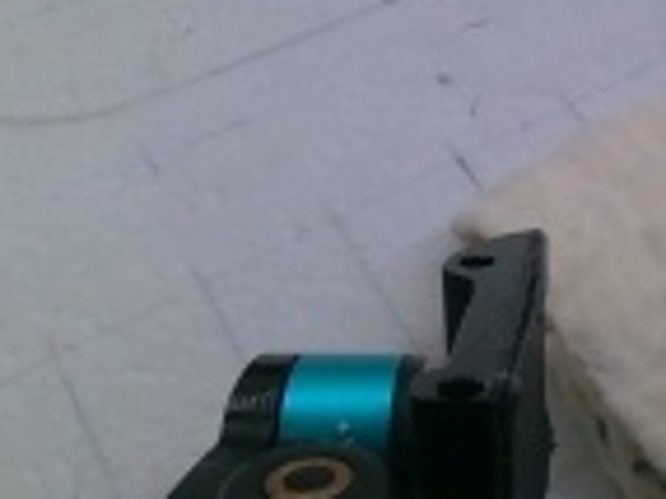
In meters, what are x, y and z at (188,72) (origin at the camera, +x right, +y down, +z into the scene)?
(-0.020, -0.026, 0.161)

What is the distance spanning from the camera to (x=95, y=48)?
165 mm

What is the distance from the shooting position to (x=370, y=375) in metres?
0.083

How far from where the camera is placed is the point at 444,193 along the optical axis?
144mm

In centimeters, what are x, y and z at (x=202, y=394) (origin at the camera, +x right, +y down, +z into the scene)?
(-1.5, 1.8, 13.4)

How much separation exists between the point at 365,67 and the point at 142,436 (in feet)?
0.207

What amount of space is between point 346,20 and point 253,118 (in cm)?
2.3

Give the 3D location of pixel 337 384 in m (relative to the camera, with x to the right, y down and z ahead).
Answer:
(0.001, 0.011, 0.082)

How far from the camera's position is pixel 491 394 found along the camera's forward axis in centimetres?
6.9

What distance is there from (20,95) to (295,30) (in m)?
0.040

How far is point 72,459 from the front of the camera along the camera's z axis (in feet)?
0.432

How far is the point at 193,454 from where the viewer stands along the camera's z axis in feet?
0.425

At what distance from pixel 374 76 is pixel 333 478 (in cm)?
9.5

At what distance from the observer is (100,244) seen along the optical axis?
147 mm

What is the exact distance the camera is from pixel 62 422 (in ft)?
0.441

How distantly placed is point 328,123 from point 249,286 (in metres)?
0.028

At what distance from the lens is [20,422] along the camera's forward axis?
13.5cm
